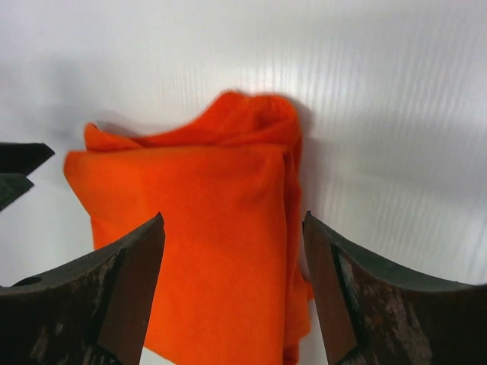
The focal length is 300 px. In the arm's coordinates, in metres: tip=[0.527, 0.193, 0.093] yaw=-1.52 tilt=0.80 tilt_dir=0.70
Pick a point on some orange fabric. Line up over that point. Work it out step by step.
Orange fabric: at (218, 175)
Going straight down, the gripper lands at: (294, 186)
Error right in the image ≈ -0.053 m
Error up in the image ≈ 0.006 m
Image right, in the arm's axes = (cos(yaw), sin(yaw)) = (cos(-1.52), sin(-1.52)) = (0.051, -0.999)
Image up, in the arm's axes = (-sin(yaw), cos(yaw)) = (0.999, 0.051)
Move = error right × image right + error up × image up = -0.053 × (0.051, -0.999) + 0.006 × (0.999, 0.051) = (0.003, 0.053) m
Target = tip + move = (0.527, 0.193) + (0.003, 0.053) = (0.530, 0.246) m
Length of the move = √(0.003² + 0.053²) = 0.053 m
Already lined up (within 0.02 m)? 0.053 ≥ 0.02, so no
